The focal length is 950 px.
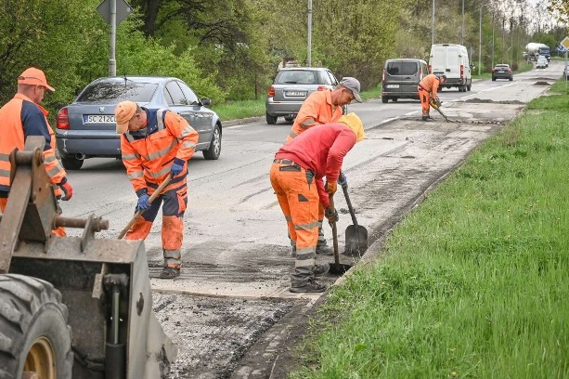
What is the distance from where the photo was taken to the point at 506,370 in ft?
14.3

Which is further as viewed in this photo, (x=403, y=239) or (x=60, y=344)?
(x=403, y=239)

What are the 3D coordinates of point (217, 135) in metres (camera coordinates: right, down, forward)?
(-1.24, -1.01, 17.60)

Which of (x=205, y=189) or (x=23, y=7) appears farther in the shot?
(x=23, y=7)

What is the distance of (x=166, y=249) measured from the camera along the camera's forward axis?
26.4ft

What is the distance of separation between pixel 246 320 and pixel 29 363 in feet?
10.2

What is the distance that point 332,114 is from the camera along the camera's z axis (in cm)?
924

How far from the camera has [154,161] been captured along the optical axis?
26.7 feet

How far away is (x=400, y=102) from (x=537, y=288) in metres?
36.6

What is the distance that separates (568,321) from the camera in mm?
5057

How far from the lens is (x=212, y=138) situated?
56.3ft

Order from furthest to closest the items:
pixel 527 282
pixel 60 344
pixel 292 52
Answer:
pixel 292 52
pixel 527 282
pixel 60 344

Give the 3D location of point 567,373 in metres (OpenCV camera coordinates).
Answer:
(1.25, 0.82, 4.20)

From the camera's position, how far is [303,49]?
46.8 meters

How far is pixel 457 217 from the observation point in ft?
31.1

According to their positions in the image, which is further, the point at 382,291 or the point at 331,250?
the point at 331,250

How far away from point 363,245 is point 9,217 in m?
5.46

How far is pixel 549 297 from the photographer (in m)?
5.67

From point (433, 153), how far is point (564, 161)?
498cm

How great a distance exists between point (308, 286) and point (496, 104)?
3193 cm

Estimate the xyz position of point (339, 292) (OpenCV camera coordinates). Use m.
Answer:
(0.38, 0.72, 6.63)

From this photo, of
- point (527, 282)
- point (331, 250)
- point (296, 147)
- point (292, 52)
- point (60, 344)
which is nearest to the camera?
point (60, 344)

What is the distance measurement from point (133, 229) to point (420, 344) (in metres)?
3.86
